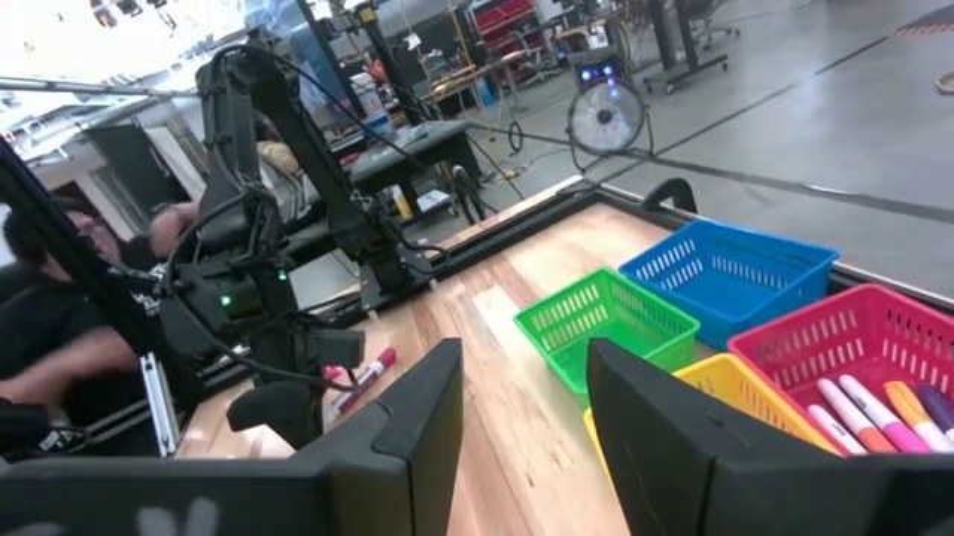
**Question:** How far is the red slotted bin at (869, 335) from my fingertips?
A. 41.2 inches
B. 24.2 inches
C. 70.1 inches
D. 14.2 inches
**Answer:** D. 14.2 inches

**Question:** How far is the green bin at (601, 307) in front of your fingers, counting only the gripper's forward direction?
A. 28.3 inches
B. 14.5 inches
C. 7.4 inches
**Answer:** B. 14.5 inches

**Question:** Is the green bin at (601, 307) right of the gripper or left of it?
A. left
B. right
**Answer:** B. right

**Question:** How far should the end effector advance along its axis to be level with the yellow cap?
A. 4.2 inches
B. 2.7 inches
C. 6.4 inches
**Answer:** C. 6.4 inches

**Question:** how much sideways and how much vertical for the gripper to target the yellow cap
A. right by 10.2 inches; down by 5.0 inches
B. left by 10.2 inches; up by 5.0 inches
C. right by 10.2 inches; up by 5.0 inches
D. left by 10.2 inches; down by 5.0 inches
**Answer:** A. right by 10.2 inches; down by 5.0 inches

